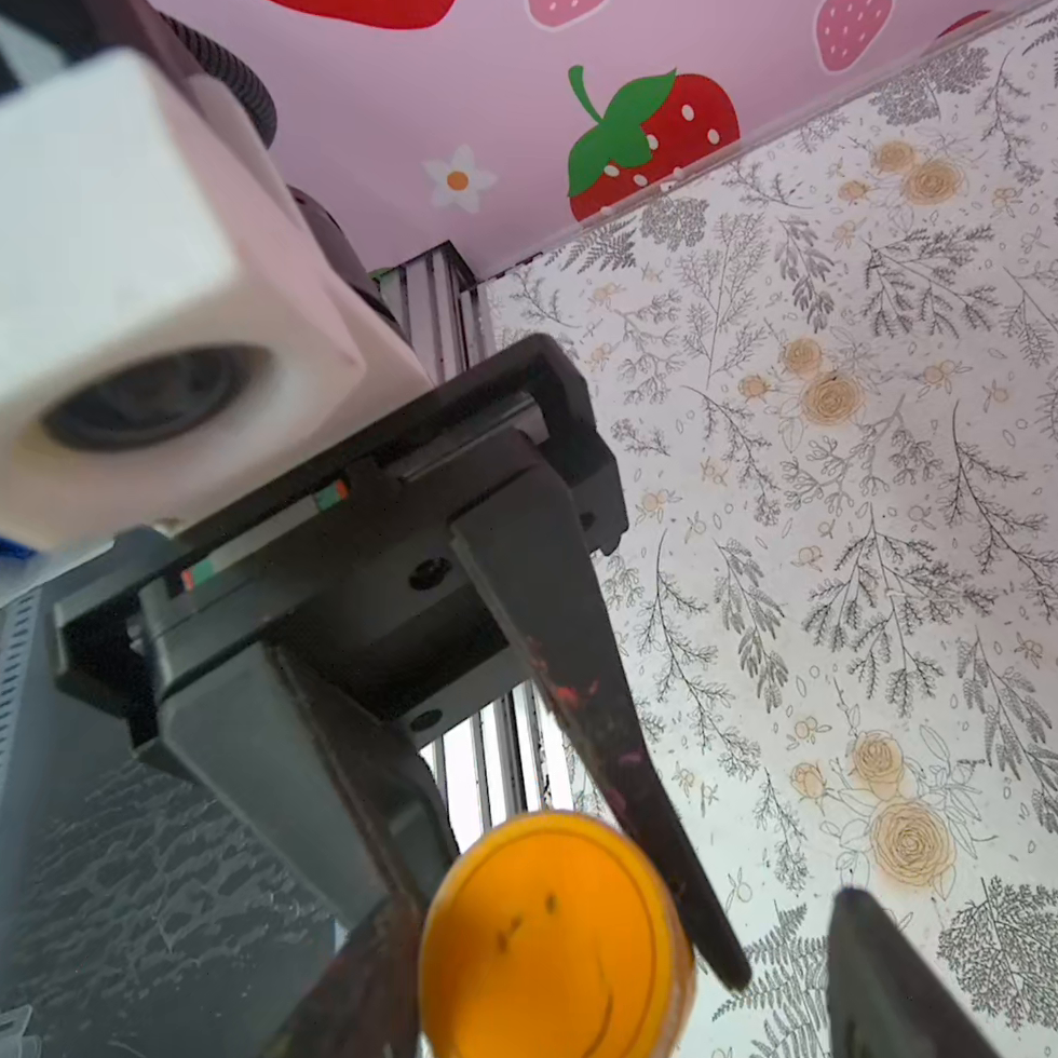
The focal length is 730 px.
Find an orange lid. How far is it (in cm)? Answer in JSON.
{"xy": [556, 950], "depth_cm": 8.5}
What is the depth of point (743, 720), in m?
0.430
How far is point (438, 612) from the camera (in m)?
0.136
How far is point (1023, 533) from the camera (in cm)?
41.6
